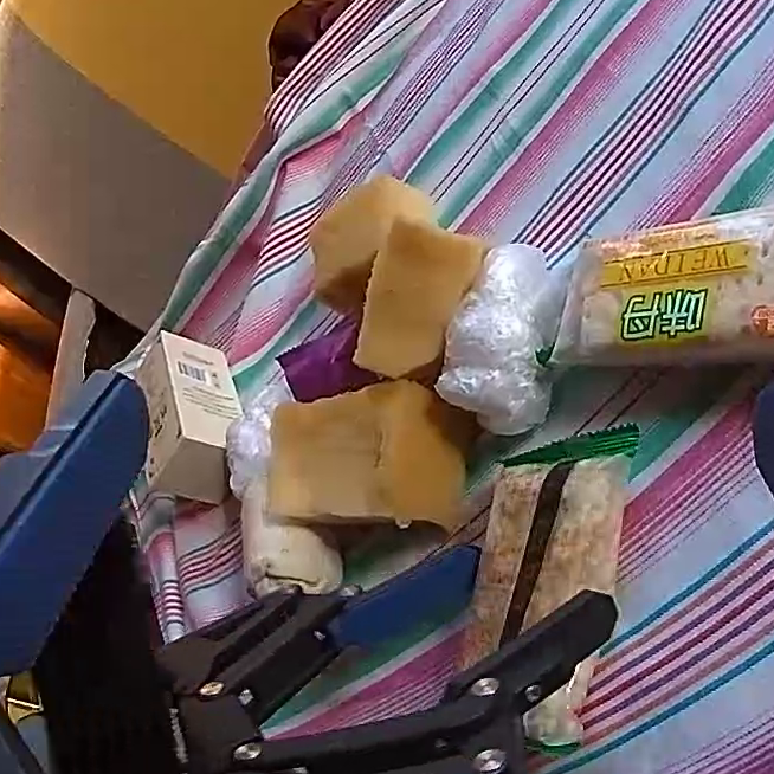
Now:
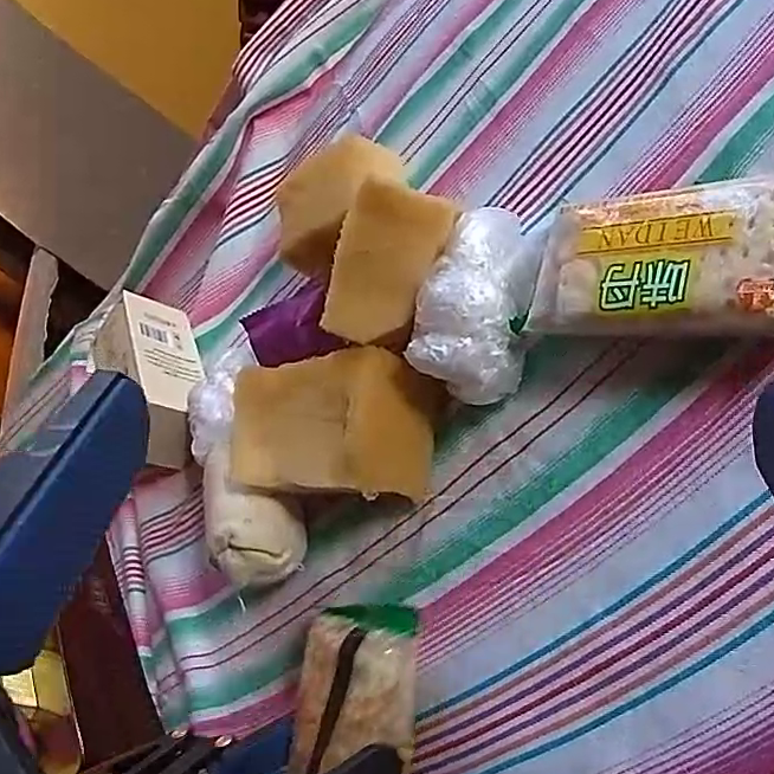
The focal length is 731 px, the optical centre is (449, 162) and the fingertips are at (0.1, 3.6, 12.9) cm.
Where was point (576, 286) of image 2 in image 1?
[599, 318]
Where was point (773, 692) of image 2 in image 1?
out of view
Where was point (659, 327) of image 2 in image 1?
[678, 355]
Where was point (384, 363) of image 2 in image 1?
[416, 397]
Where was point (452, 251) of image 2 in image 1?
[480, 287]
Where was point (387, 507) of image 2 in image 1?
[420, 535]
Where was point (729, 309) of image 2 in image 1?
[744, 336]
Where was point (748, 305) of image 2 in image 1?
[763, 331]
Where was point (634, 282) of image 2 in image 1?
[654, 312]
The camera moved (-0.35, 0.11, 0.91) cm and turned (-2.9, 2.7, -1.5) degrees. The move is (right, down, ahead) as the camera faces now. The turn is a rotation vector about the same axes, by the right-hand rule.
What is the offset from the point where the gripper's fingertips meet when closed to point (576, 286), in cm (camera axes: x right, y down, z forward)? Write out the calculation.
In image 1: (599, 318)
Lens distortion: too large to triangulate
Depth by eye ~ 22.8 cm
Right of the camera ~ 4.1 cm
Down from the camera ~ 4.0 cm
From the fingertips = (right, down, depth) - fingertips = (4.1, 4.0, 22.8) - (0.1, 3.6, 12.9) = (4.0, 0.4, 9.9) cm
Between the fingers? no
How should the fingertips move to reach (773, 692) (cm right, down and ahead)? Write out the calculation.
In image 1: out of view, so can't triangulate
Depth by eye ~ 13.2 cm
Right of the camera ~ 8.1 cm
Down from the camera ~ 13.2 cm
From the fingertips = (right, down, depth) - fingertips = (8.1, 13.2, 13.2) - (0.1, 3.6, 12.9) = (8.0, 9.6, 0.3) cm
Between the fingers? no
